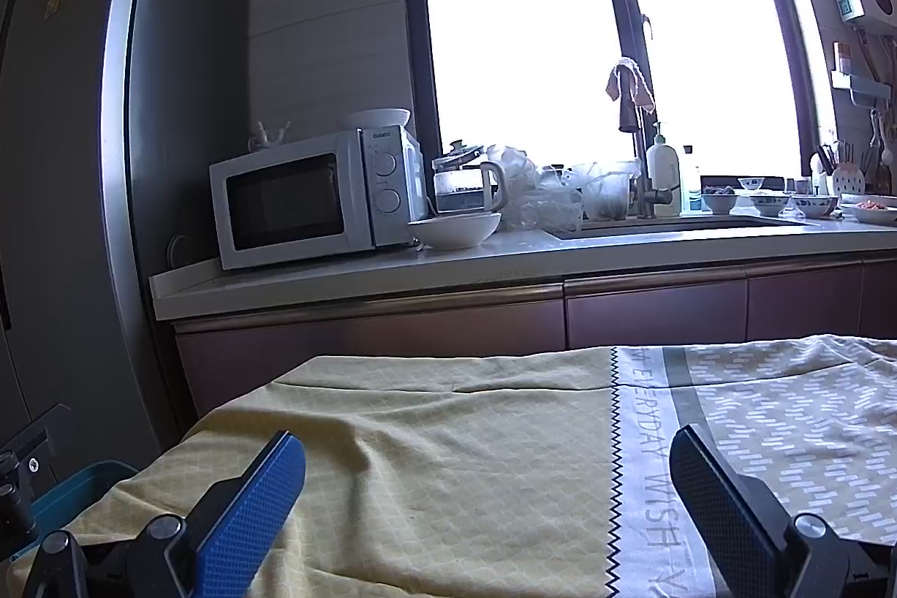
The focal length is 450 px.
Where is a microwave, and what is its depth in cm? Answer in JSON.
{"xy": [349, 191], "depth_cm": 82.0}
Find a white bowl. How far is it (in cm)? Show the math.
Location: (463, 230)
Endpoints: (414, 235), (496, 228)
Apparent span = sqrt((496 - 414)^2 + (235 - 228)^2) = 82 px
Physical span: about 15.7 cm
Distance from the camera = focal length * physical span / apparent span = 450 * 15.7 / 82 = 86.2 cm
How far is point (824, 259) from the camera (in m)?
0.687
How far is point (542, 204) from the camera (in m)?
1.115
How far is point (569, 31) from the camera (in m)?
1.201
